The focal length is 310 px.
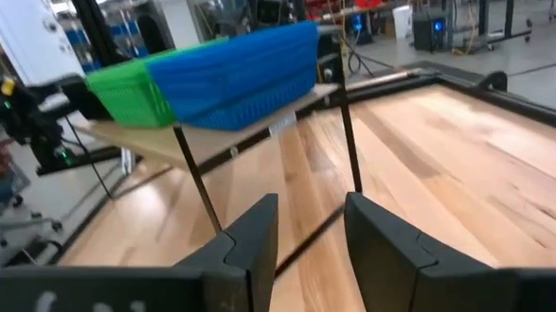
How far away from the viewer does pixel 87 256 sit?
0.422 metres

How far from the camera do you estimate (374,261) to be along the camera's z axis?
3.16 inches

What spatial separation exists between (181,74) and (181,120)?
0.061 m

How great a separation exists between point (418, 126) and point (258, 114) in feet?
1.296

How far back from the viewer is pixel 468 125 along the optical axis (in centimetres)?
52.0

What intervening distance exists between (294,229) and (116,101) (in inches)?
10.31

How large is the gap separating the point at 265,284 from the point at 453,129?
1.781 feet

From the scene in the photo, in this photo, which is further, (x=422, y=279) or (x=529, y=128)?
(x=529, y=128)

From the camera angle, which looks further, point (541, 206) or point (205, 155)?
point (541, 206)

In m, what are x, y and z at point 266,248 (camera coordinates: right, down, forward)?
(-0.003, 0.023, 0.076)

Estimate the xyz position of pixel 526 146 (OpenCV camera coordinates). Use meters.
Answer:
(0.351, -0.014, 0.425)

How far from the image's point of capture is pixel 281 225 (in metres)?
0.388

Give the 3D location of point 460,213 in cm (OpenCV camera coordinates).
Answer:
(20.3, 6.4, 33.7)

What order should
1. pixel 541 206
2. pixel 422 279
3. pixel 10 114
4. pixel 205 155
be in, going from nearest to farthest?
pixel 422 279 → pixel 205 155 → pixel 541 206 → pixel 10 114

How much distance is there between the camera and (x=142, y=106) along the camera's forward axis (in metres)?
0.337

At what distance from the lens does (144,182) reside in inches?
24.01

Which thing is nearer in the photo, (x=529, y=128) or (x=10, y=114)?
(x=529, y=128)

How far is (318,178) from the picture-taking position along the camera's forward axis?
47.4cm

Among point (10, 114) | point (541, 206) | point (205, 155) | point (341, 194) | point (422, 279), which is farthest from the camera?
point (10, 114)

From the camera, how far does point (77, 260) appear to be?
419mm

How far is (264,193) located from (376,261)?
1.291 ft

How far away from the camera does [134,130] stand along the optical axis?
36.4 cm

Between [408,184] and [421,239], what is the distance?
1.194ft
